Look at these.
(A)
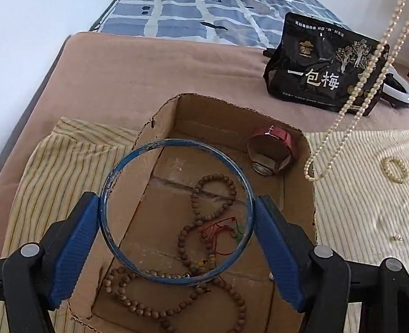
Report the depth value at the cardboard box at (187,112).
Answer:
Around 31.8 centimetres
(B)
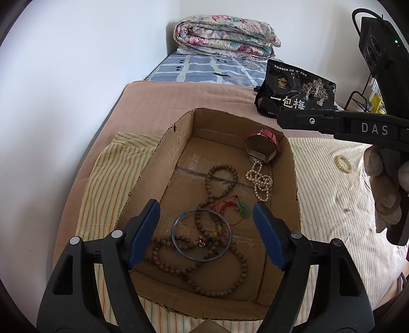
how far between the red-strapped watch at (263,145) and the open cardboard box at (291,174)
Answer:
Around 7.3 centimetres
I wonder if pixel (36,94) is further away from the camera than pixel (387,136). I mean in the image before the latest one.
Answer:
No
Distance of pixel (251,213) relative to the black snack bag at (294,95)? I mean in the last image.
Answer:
Around 32.7 centimetres
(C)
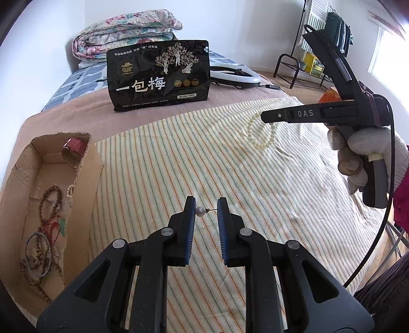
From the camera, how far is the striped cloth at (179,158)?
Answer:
Around 24.3 centimetres
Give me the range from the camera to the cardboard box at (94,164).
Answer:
Around 18.2 centimetres
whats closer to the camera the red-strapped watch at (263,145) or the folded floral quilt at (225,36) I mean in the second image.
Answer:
The red-strapped watch
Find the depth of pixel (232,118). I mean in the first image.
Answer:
Around 31.4 centimetres
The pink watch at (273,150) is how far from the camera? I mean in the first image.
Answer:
Around 31.0 centimetres
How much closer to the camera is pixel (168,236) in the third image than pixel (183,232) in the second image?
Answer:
10.6 centimetres
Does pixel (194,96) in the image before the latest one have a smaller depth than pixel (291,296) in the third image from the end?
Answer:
No
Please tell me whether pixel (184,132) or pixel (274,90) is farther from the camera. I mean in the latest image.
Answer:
Pixel (274,90)
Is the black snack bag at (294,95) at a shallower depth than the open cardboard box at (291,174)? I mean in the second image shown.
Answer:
No
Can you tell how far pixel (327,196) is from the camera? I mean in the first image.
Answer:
Around 32.6 centimetres
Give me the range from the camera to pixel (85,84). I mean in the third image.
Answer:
Around 46.6 centimetres
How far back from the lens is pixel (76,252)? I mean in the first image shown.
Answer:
Around 8.3 centimetres
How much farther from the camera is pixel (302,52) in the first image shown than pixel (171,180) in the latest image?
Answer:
17.9 centimetres
